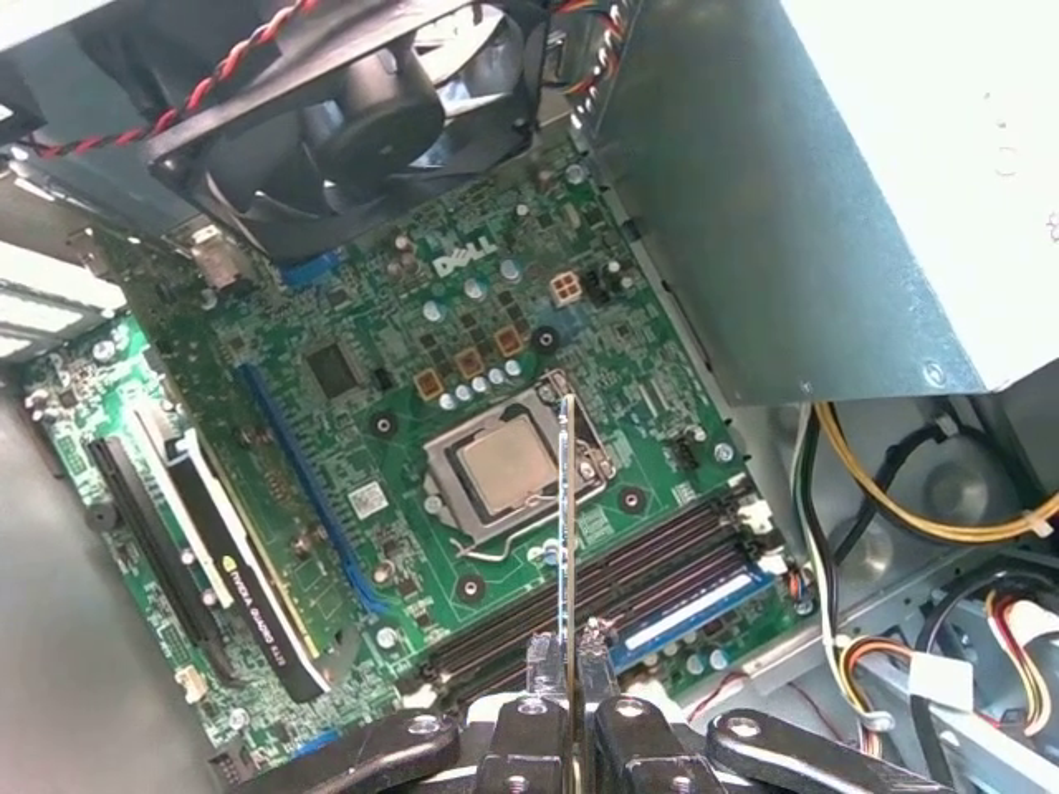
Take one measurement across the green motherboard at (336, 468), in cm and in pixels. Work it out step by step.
Actual span ≈ 25.1 cm
Edge pixels: (90, 516), (708, 398)
Span in pixels = √((708 − 90)² + (516 − 398)²) = 629 px
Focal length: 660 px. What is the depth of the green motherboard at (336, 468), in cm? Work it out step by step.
Depth = focal length × actual span ÷ span in pixels = 660 × 25.1 ÷ 629 = 26.3 cm
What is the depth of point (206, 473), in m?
0.195
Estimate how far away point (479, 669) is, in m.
0.261
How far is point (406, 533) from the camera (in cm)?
26.8
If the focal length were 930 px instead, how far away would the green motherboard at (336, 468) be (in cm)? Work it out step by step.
Depth = focal length × actual span ÷ span in pixels = 930 × 25.1 ÷ 629 = 37.1 cm
